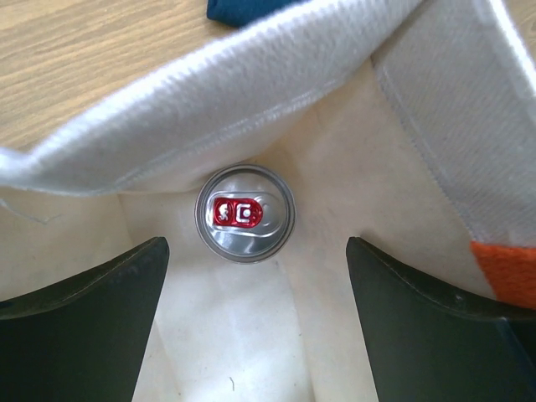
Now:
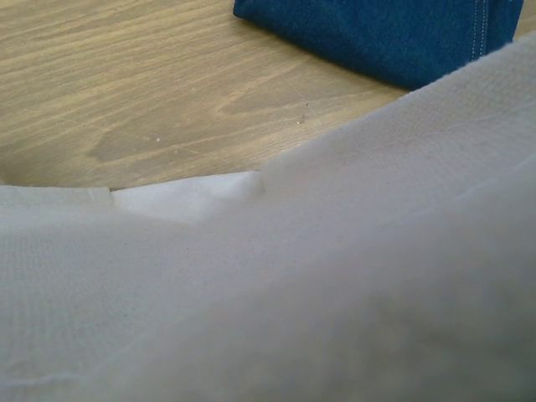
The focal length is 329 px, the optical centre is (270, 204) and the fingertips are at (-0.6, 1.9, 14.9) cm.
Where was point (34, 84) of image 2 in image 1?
[39, 92]
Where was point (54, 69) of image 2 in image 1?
[55, 78]
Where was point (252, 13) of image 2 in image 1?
[223, 15]
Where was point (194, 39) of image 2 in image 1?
[175, 42]
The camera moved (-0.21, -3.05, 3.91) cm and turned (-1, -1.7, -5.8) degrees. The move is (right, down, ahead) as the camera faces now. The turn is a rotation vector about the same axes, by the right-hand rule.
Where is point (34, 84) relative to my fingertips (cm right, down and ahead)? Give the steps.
Same point in image 1: (39, 92)
Lens distortion: small
Corrected for the turn = (39, 92) rotated by (1, 1.7, 5.8) degrees = (64, 66)
Disparity in x = 64 - 34 = 30 px
Pixels from centre = 64 - 270 = -206 px
Depth = (focal length × move right - pixels from centre × move ahead) / disparity = (329 × (-0.21) - (-206) × 3.91) / 30 = (-69.09 - (-805.46)) / 30 = 736.37 / 30 = 24.5 cm
Right of the camera ≈ -17.8 cm
Down from the camera ≈ -9.1 cm
From the fingertips = (right, down, depth) - fingertips = (-17.8, -9.1, 24.5) - (-0.6, 1.9, 14.9) = (-17.2, -11.0, 9.6) cm
Between the fingers? no
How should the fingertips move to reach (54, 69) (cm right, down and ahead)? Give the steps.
Same point in image 1: (55, 78)
Lens distortion: small
Corrected for the turn = (55, 78) rotated by (1, 1.7, 5.8) degrees = (81, 53)
Disparity in x = 81 - 54 = 27 px
Pixels from centre = 81 - 270 = -189 px
Depth = (focal length × move right - pixels from centre × move ahead) / disparity = (329 × (-0.21) - (-189) × 3.91) / 27 = (-69.09 - (-738.99)) / 27 = 669.9 / 27 = 24.8 cm
Right of the camera ≈ -16.5 cm
Down from the camera ≈ -10.3 cm
From the fingertips = (right, down, depth) - fingertips = (-16.5, -10.3, 24.8) - (-0.6, 1.9, 14.9) = (-15.9, -12.2, 9.9) cm
Between the fingers? no
